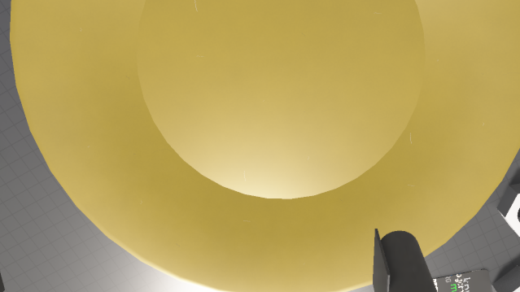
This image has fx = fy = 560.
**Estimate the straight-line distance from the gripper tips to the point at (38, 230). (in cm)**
The point at (38, 230) is 19.7 centimeters away.

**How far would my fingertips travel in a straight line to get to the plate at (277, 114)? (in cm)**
I estimate 14.8 centimeters.

